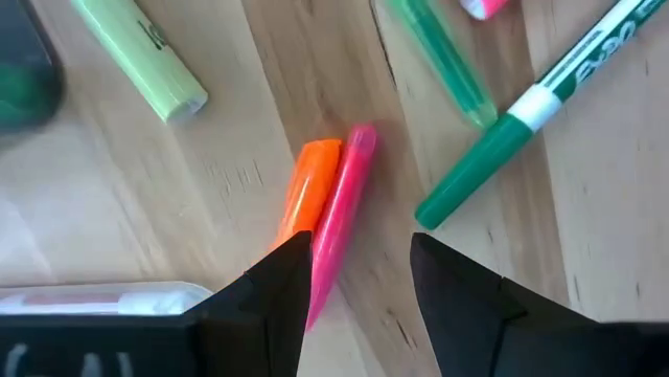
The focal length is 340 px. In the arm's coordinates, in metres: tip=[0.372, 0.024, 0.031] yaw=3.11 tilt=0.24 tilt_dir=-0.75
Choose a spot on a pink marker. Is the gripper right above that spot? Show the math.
Pink marker: at (337, 222)
Where the gripper would land: (374, 229)
Offset right in the picture ≈ -0.012 m
Offset up in the picture ≈ 0.006 m
Picture right, in the arm's axes = (cos(yaw), sin(yaw)) = (cos(3.11), sin(3.11)) = (-1.000, 0.032)
Picture up, in the arm's axes = (-sin(yaw), cos(yaw)) = (-0.032, -1.000)
Move = offset right × picture right + offset up × picture up = -0.012 × (-1.000, 0.032) + 0.006 × (-0.032, -1.000) = (0.012, -0.006) m
Target = tip + move = (0.372, 0.024) + (0.012, -0.006) = (0.384, 0.018) m
Length of the move = √(0.012² + (-0.006)²) = 0.013 m
Lined up (within 0.02 m)? 0.013 < 0.02, so yes
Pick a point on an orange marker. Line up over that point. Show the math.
Orange marker: at (306, 196)
Where the gripper would land: (374, 229)
Offset right in the picture ≈ -0.022 m
Offset up in the picture ≈ 0.015 m
Picture right, in the arm's axes = (cos(yaw), sin(yaw)) = (cos(3.11), sin(3.11)) = (-1.000, 0.032)
Picture up, in the arm's axes = (-sin(yaw), cos(yaw)) = (-0.032, -1.000)
Move = offset right × picture right + offset up × picture up = -0.022 × (-1.000, 0.032) + 0.015 × (-0.032, -1.000) = (0.022, -0.016) m
Target = tip + move = (0.372, 0.024) + (0.022, -0.016) = (0.394, 0.008) m
Length of the move = √(0.022² + (-0.016)²) = 0.027 m
Already lined up (within 0.02 m)? 0.027 ≥ 0.02, so no
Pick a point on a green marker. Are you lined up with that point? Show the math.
Green marker: at (513, 136)
Where the gripper would land: (374, 229)
Offset right in the picture ≈ 0.045 m
Offset up in the picture ≈ 0.036 m
Picture right, in the arm's axes = (cos(yaw), sin(yaw)) = (cos(3.11), sin(3.11)) = (-1.000, 0.032)
Picture up, in the arm's axes = (-sin(yaw), cos(yaw)) = (-0.032, -1.000)
Move = offset right × picture right + offset up × picture up = 0.045 × (-1.000, 0.032) + 0.036 × (-0.032, -1.000) = (-0.046, -0.035) m
Target = tip + move = (0.372, 0.024) + (-0.046, -0.035) = (0.326, -0.011) m
Length of the move = √((-0.046)² + (-0.035)²) = 0.058 m
Lined up (within 0.02 m)? 0.058 ≥ 0.02, so no
